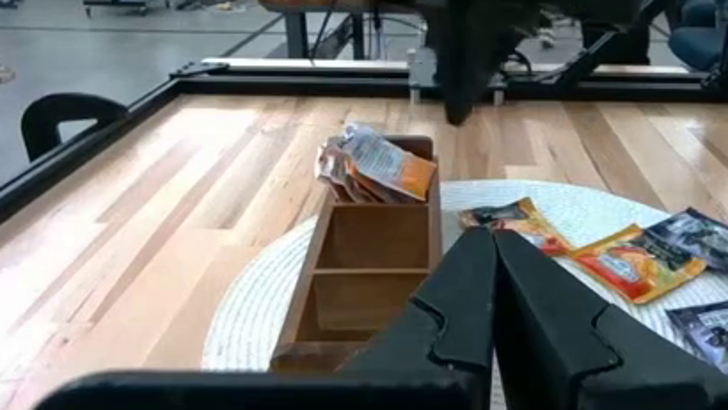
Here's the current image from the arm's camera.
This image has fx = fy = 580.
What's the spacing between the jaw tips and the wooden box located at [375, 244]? around 279mm
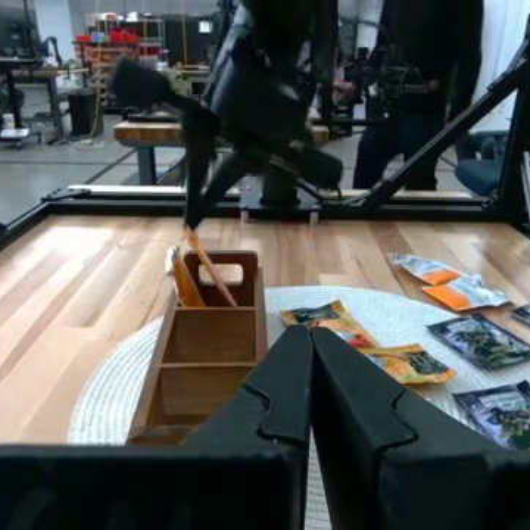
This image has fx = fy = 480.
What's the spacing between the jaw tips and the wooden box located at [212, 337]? around 279mm
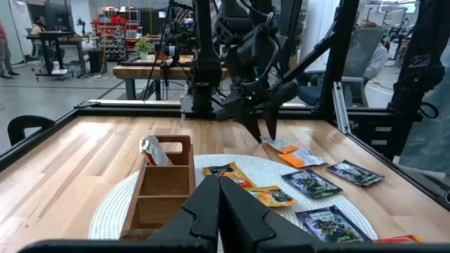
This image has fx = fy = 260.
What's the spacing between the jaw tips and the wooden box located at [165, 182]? around 279mm
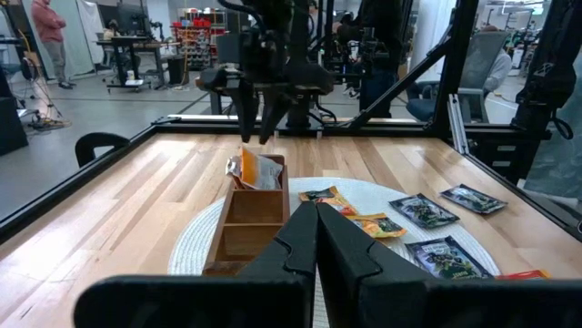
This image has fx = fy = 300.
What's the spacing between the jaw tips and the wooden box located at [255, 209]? around 279mm
